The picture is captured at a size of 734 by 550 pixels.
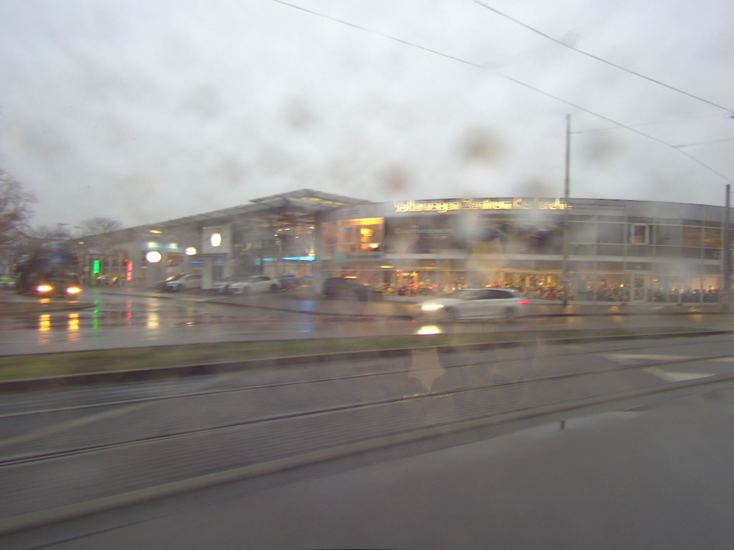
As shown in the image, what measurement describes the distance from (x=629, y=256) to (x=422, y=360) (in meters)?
30.3

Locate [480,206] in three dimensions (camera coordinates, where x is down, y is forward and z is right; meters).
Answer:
(-4.72, 32.36, 8.07)

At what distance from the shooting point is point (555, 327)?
1306 cm

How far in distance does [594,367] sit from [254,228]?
35.3m

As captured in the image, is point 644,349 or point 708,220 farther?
point 708,220

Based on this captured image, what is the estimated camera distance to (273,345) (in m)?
8.35

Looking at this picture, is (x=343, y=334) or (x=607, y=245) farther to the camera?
(x=607, y=245)

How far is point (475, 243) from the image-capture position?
32372 millimetres

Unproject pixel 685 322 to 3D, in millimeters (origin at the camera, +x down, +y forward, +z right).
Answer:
(1550, 15539, 10753)

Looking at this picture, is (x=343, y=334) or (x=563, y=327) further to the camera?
(x=563, y=327)

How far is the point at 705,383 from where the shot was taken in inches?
266

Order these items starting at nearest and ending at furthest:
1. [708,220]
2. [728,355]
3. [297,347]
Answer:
[297,347], [728,355], [708,220]

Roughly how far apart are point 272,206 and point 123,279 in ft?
160

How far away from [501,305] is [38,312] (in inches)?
1188

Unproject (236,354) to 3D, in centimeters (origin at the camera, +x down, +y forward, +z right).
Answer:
(128, 754, -221)

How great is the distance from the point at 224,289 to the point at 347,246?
12.4 metres

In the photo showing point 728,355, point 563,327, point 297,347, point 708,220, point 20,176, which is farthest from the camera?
point 708,220

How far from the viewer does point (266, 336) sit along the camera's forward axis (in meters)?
10.1

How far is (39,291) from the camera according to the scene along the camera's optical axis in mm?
30116

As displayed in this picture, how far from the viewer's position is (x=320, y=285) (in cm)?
3902

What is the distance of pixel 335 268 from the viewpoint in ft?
123

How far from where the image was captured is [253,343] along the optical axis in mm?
8548

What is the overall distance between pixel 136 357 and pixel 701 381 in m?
8.53
